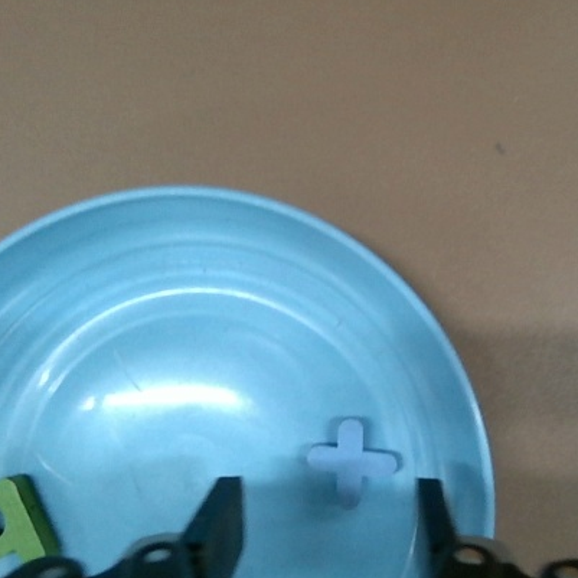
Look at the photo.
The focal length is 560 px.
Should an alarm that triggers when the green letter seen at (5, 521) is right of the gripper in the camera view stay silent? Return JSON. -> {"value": "yes"}
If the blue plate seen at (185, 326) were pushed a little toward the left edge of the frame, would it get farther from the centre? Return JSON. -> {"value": "yes"}
